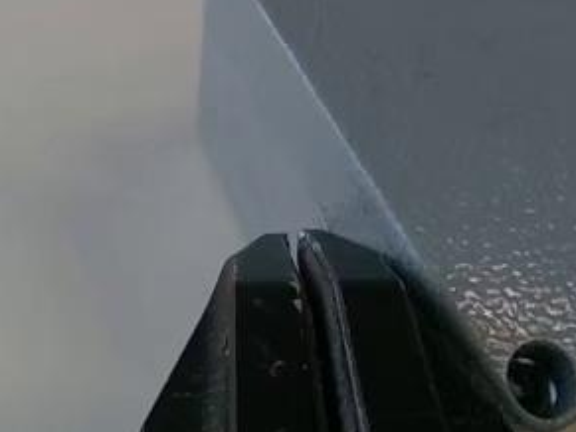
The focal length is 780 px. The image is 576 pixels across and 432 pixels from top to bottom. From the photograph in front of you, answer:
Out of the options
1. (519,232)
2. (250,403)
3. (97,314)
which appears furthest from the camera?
(97,314)

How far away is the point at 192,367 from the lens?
0.228 feet

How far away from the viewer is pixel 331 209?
0.10 m

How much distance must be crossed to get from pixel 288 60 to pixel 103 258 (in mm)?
59

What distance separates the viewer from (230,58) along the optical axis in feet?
0.35

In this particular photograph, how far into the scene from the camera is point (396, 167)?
8.8 cm

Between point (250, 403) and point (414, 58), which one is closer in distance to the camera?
point (250, 403)

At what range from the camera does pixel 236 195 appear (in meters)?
0.13

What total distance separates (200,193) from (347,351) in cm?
7.8

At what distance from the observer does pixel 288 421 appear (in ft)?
0.20

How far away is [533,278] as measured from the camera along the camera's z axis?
0.281ft

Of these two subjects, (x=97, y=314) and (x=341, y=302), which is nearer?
(x=341, y=302)

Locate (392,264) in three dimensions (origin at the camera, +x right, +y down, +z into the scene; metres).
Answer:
(0.011, 0.005, 0.088)

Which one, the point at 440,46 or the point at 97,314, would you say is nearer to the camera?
the point at 440,46

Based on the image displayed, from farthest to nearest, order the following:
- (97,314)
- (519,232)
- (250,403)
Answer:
(97,314)
(519,232)
(250,403)

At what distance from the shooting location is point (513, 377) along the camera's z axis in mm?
81

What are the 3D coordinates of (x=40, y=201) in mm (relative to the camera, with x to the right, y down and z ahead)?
(-44, -3, 137)

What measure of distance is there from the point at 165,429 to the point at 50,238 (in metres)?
0.08

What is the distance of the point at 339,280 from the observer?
8.0cm

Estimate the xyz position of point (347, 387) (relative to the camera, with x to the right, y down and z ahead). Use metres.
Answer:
(0.005, 0.014, 0.066)

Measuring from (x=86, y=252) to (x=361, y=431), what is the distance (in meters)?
0.08
